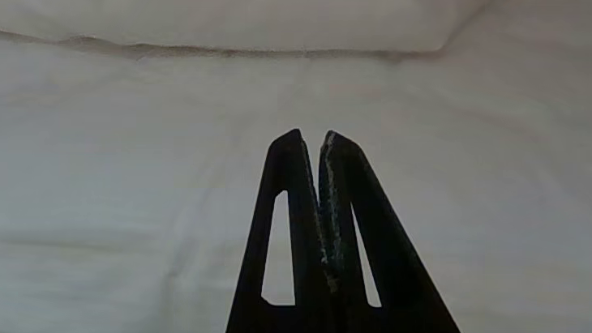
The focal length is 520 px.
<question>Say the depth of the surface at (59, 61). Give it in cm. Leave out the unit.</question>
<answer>58.3</answer>
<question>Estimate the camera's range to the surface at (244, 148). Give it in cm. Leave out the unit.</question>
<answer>49.2</answer>
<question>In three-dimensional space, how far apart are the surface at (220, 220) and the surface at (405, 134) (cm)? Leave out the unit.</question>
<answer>19.5</answer>
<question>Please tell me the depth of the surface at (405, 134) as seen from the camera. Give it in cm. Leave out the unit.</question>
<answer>50.8</answer>
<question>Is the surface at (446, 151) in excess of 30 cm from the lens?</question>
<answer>Yep</answer>
